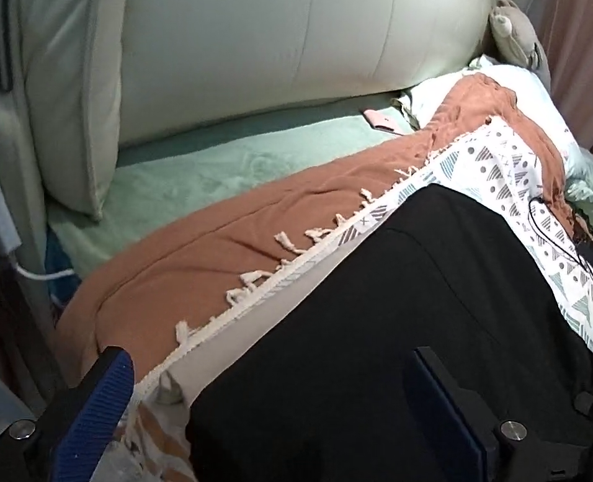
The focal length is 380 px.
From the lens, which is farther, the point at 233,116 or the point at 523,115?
the point at 523,115

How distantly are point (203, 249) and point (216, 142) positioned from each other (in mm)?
187

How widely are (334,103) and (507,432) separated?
68.7cm

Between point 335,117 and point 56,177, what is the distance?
49.6 centimetres

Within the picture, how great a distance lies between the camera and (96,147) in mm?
283

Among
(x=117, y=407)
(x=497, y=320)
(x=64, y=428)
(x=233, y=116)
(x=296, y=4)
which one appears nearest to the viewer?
(x=64, y=428)

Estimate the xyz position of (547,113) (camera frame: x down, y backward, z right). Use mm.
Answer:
(-359, -865, 725)

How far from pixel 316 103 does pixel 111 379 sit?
2.021 feet

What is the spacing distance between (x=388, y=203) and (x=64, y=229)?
397mm

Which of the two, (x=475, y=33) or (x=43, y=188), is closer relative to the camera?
(x=43, y=188)

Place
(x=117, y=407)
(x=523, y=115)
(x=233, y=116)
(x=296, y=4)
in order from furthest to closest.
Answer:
(x=523, y=115) → (x=233, y=116) → (x=296, y=4) → (x=117, y=407)

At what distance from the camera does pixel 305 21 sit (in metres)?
0.41

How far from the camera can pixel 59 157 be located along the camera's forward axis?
271 millimetres

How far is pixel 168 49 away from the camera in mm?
314

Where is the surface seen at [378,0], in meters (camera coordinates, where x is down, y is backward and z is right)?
(-0.366, -0.488, 0.132)

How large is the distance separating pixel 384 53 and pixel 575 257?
61.6cm

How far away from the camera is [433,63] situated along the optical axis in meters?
0.79

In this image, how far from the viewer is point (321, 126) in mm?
611

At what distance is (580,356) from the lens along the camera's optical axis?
26.4 centimetres

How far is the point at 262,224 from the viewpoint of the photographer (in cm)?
40.4

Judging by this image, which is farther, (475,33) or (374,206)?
(475,33)

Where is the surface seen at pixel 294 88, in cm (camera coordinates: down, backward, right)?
(-21.1, -49.4, 0.0)

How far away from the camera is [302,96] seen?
0.53 metres
